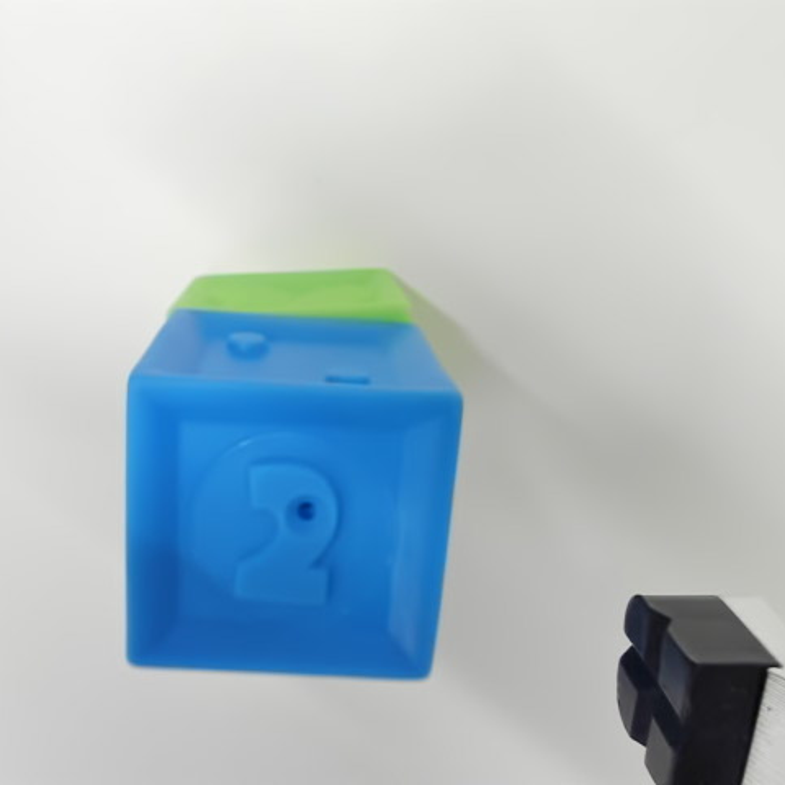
Jaw opening for the blue cube at (293,442)? I need it in cm.
5.1

Compute the depth of the blue cube at (293,442) in camera coordinates. I need it in cm.
13.1

